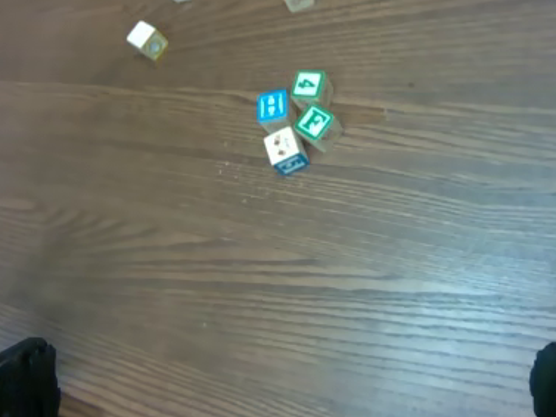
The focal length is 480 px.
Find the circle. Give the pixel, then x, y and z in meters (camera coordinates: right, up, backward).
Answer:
(292,121), at (0.015, 0.086, -0.467)

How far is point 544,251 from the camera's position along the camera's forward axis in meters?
0.358

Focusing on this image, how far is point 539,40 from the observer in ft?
1.328

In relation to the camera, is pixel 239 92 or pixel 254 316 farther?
pixel 239 92

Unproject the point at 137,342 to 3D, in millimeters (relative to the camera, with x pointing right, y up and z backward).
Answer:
(-137, -132, -485)

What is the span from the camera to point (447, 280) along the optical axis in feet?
1.253

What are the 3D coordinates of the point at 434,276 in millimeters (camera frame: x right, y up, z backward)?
(128, -55, -387)

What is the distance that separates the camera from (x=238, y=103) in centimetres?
51.9

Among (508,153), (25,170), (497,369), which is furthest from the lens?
(25,170)

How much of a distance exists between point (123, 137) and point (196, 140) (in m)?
0.105

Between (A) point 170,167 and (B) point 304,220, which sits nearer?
(B) point 304,220

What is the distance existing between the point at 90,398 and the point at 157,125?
295 mm

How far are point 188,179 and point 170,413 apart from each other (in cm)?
22.9

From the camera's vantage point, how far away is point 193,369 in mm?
452

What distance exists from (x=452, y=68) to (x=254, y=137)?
205 mm

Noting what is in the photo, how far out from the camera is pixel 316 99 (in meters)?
0.447

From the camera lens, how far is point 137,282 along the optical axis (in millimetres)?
505

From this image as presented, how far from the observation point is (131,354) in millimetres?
483
